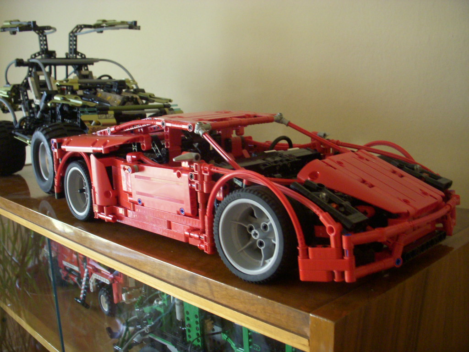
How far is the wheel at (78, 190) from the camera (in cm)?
60.6
